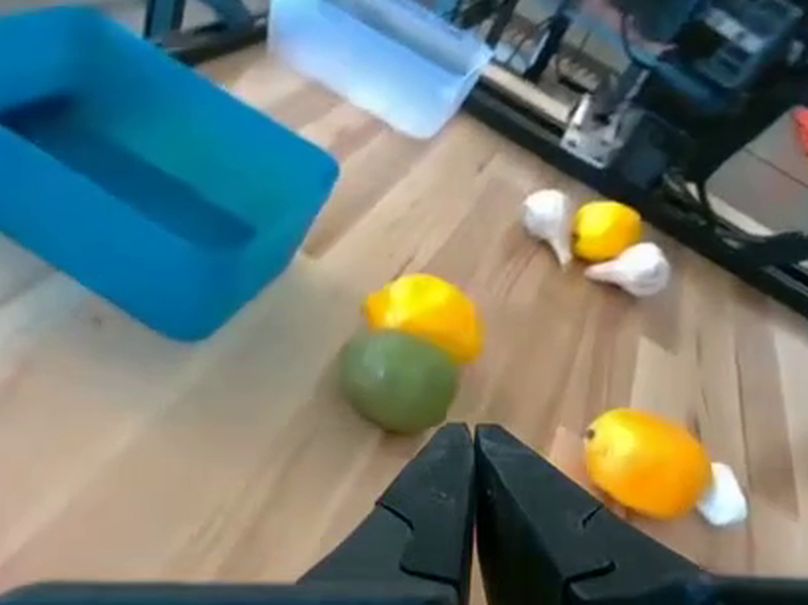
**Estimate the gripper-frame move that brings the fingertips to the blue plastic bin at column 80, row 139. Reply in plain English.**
Travel 21.7 centimeters left, 4.1 centimeters up and 30.7 centimeters forward.

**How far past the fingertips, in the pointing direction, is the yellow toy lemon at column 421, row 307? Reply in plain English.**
23.1 centimeters from the fingertips.

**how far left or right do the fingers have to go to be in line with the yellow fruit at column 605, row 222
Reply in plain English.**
Just about 13.9 centimeters right.

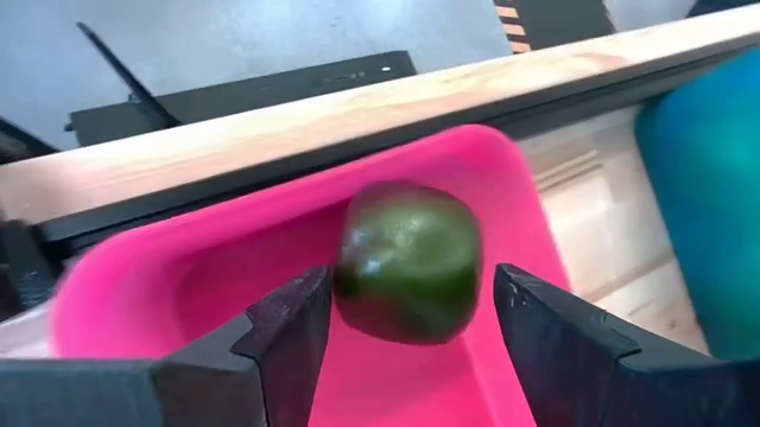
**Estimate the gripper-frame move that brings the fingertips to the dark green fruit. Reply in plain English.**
Travel 0.3 centimeters left, 0.6 centimeters up and 0.8 centimeters back.

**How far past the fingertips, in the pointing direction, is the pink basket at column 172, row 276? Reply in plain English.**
2.6 centimeters from the fingertips.

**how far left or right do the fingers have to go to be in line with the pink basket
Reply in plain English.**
Just about 8.6 centimeters left.

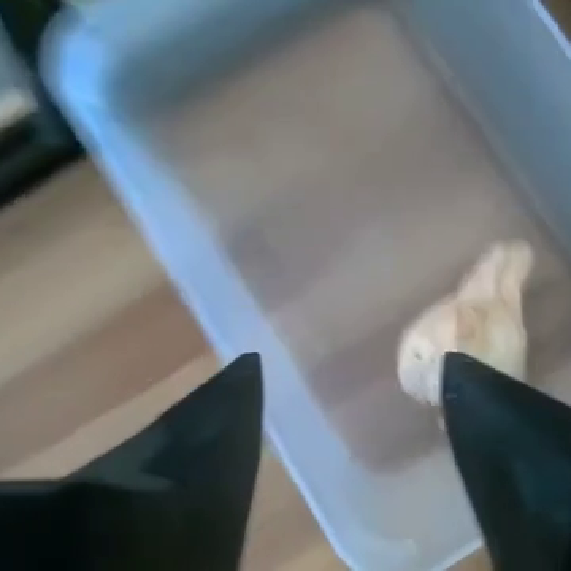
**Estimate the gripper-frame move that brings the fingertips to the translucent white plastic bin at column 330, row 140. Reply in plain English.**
Travel 0.4 centimeters left, 3.8 centimeters up and 12.0 centimeters forward.

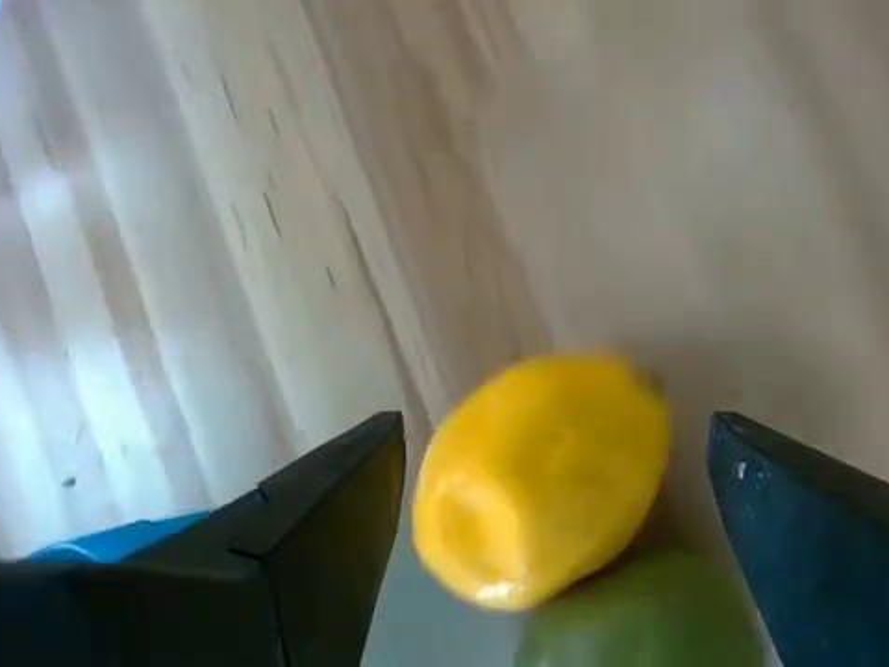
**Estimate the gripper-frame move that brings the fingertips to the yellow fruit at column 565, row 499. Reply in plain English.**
Travel 0.0 centimeters right, 1.1 centimeters down and 0.1 centimeters back.

